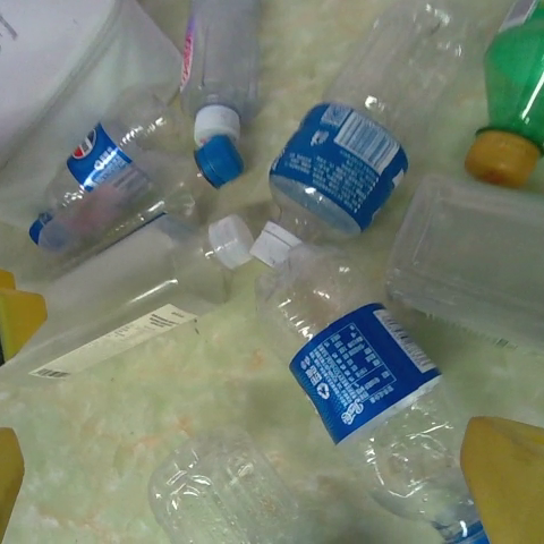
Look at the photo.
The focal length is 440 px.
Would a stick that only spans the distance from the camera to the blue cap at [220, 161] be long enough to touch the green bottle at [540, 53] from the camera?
yes
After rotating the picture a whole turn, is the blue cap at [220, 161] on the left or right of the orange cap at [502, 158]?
left
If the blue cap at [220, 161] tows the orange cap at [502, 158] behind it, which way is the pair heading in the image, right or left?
left
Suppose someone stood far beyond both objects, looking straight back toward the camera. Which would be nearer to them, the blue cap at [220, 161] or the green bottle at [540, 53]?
the blue cap
